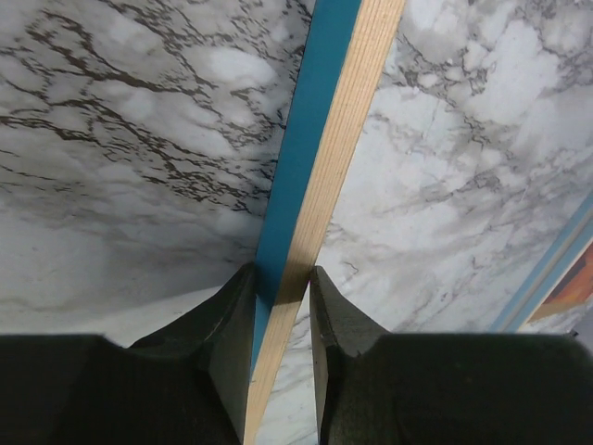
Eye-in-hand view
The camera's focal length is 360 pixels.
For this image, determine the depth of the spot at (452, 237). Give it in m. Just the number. 0.227
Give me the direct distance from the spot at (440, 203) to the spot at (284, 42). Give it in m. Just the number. 0.129
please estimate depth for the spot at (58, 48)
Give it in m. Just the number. 0.080
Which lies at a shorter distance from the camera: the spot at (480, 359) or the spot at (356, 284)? spot at (480, 359)
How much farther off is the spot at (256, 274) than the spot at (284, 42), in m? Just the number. 0.038
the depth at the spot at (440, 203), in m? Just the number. 0.197
